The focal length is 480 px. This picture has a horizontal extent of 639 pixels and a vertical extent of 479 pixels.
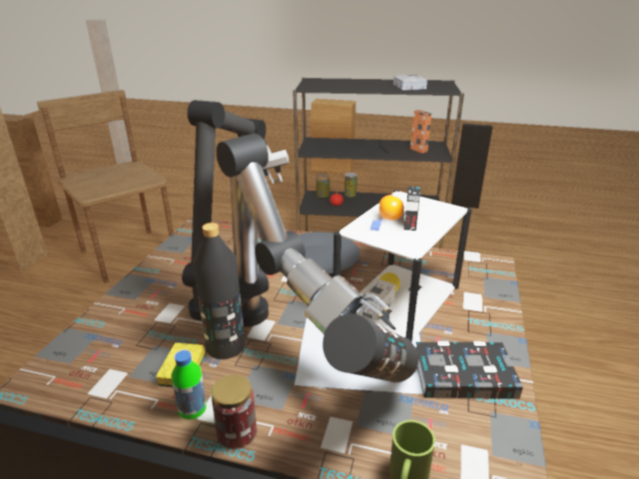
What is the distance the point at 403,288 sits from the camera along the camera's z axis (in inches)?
51.04

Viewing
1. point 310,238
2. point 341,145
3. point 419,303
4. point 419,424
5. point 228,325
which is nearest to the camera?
point 419,424

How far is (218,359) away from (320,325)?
1.018 feet

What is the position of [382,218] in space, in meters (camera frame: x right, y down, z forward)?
(0.152, -0.051, 1.155)

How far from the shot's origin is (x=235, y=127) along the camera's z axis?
1.190m

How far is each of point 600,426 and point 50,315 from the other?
91.32 inches

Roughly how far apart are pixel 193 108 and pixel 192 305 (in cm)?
47.1

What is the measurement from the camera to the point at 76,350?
109.8cm

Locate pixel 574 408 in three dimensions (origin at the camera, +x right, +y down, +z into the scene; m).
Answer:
(0.928, 0.616, 1.753)

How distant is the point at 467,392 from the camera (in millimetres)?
961

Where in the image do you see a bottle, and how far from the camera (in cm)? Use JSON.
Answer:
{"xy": [219, 295], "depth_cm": 98.8}

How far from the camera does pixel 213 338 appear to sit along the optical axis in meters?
1.045

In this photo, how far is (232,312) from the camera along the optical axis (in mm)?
1023

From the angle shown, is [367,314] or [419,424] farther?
[367,314]

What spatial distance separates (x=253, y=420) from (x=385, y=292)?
47.3 centimetres

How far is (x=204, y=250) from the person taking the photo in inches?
37.83

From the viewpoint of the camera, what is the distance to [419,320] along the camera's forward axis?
3.864 feet

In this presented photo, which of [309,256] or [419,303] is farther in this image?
[309,256]

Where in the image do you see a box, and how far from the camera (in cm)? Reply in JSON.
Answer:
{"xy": [383, 293], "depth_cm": 118.5}
